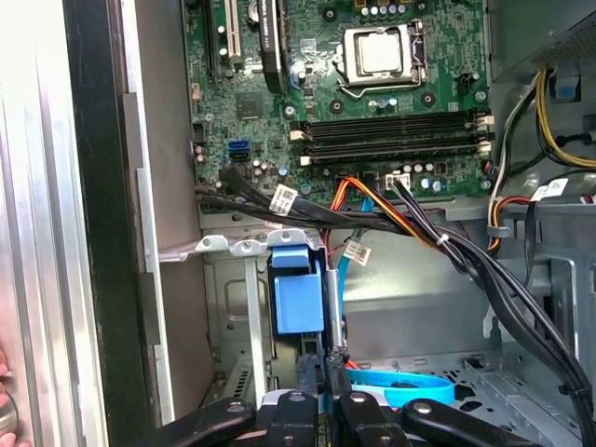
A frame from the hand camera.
Estimate the camera's range to the disk @ (331, 306). (in m)
About 0.180 m.

I'd like the distance from the camera to the point at (312, 248). (in m)
About 0.171 m.

What distance separates the point at (235, 182) from the camera in m?
About 0.252 m.

Check: the point at (25, 365) nearer than 0.1 m to camera? Yes or no?
No.

In this image, which is closer: the point at (454, 342) or the point at (138, 333)?
The point at (138, 333).

What's the depth to the point at (216, 41) in m?
About 0.299 m.

How far from the camera would you say the point at (582, 145) is in m?
About 0.311 m.

